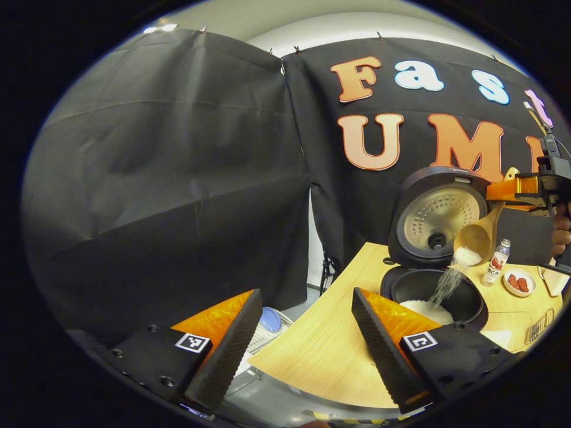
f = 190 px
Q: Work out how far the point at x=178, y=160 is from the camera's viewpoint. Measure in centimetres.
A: 47.0
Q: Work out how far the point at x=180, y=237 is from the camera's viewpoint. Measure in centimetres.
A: 48.0
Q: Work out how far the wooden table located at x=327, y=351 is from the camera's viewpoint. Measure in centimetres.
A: 31.1
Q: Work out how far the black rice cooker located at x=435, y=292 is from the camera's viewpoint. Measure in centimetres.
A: 31.6
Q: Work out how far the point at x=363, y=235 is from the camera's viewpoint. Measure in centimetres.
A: 99.1
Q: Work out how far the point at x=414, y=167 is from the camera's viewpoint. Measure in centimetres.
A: 66.1
